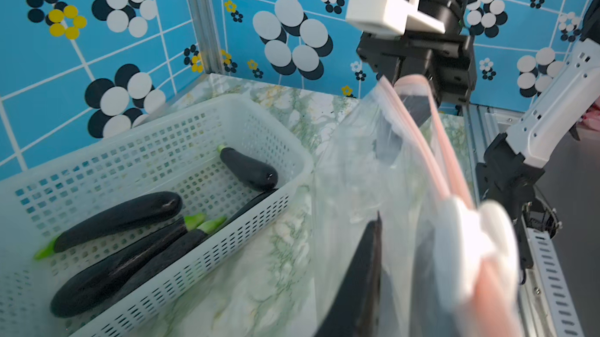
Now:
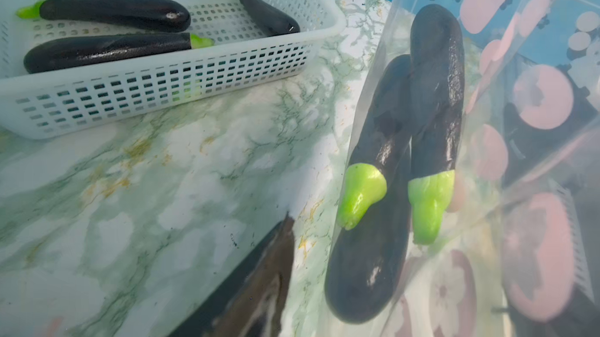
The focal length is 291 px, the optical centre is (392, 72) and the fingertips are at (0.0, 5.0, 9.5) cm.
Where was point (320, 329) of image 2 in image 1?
out of view
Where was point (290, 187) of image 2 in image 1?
[295, 334]
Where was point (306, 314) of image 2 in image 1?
out of view
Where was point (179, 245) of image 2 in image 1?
out of view
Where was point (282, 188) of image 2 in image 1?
out of view
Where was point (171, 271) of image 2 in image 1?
out of view
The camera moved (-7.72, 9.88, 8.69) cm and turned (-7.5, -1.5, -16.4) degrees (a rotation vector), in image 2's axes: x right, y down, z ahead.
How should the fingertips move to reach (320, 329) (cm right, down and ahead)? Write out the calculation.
Same point in image 1: out of view, so can't triangulate
Estimated depth ≈ 25.4 cm
Right of the camera ≈ -6.3 cm
Down from the camera ≈ 21.2 cm
Offset = (right, down, depth) - fingertips = (-6.3, 21.2, 25.4) - (0.0, 5.0, 9.5) = (-6.3, 16.2, 15.9) cm
If I closed now, would that point be between the fingertips? no
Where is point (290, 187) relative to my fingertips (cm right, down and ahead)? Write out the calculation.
Same point in image 1: (295, 334)
Lens distortion: small, but non-square pixels can throw off triangulation
Estimated depth ≈ 32.8 cm
Right of the camera ≈ -11.6 cm
Down from the camera ≈ 12.2 cm
Offset = (right, down, depth) - fingertips = (-11.6, 12.2, 32.8) - (0.0, 5.0, 9.5) = (-11.6, 7.2, 23.3) cm
If I closed now, would that point be between the fingertips? no
